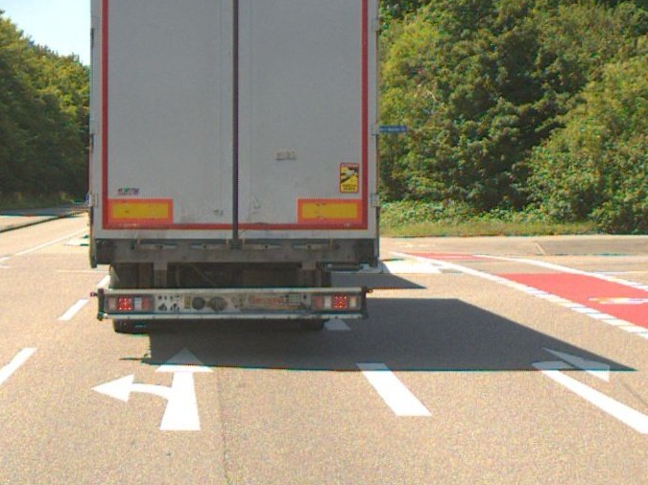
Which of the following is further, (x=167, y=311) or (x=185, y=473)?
(x=167, y=311)

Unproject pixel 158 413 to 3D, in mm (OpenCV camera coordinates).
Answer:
(-1117, 1104, 10472)

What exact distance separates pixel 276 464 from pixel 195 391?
10.0 feet

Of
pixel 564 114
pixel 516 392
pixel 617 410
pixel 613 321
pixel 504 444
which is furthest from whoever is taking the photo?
pixel 564 114

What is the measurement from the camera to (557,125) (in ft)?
165

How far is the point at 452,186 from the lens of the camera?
167 ft

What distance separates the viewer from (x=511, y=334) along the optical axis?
1597cm

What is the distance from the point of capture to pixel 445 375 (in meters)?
12.7

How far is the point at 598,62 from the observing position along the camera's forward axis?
162ft

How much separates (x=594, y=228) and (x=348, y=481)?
36.0 metres

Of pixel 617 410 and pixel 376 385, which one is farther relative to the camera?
pixel 376 385

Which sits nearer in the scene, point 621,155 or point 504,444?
point 504,444

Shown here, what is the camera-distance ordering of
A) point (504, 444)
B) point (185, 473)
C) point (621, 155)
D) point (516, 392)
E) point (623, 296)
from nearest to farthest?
point (185, 473)
point (504, 444)
point (516, 392)
point (623, 296)
point (621, 155)

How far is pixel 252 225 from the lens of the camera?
42.9 feet

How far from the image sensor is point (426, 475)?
8387mm

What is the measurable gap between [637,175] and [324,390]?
32930 mm

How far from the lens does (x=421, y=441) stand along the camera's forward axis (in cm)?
952

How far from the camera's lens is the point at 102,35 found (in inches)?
501

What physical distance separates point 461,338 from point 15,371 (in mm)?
4871

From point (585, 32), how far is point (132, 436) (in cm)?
4662

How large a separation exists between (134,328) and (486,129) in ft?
115

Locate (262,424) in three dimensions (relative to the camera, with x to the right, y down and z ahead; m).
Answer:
(-0.40, 1.12, 10.06)

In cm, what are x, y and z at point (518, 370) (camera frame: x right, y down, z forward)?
(161, 101, 1302)
